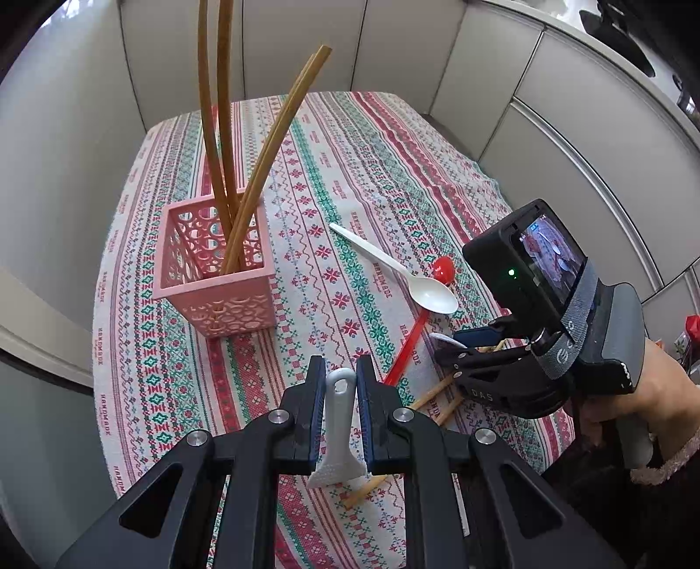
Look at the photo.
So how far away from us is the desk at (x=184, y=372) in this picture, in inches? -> 8 in.
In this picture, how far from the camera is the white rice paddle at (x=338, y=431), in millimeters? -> 126 mm.
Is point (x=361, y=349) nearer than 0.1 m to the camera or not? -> No.
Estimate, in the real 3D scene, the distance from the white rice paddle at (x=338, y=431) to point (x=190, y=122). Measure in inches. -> 23 in.
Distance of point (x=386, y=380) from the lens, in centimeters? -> 23 cm.
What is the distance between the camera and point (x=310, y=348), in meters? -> 0.24 m.
